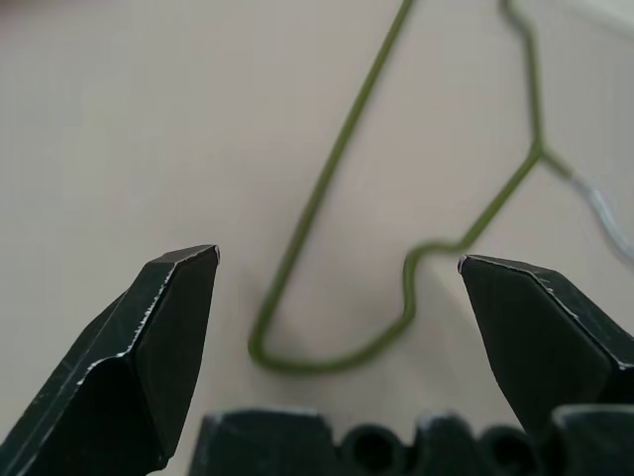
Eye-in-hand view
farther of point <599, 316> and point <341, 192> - point <341, 192>
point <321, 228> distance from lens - 6.0 inches
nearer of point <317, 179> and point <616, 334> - point <616, 334>
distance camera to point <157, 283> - 2.7 inches
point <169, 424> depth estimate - 2.6 inches
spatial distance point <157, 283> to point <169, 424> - 1.0 inches
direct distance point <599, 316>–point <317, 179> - 4.5 inches
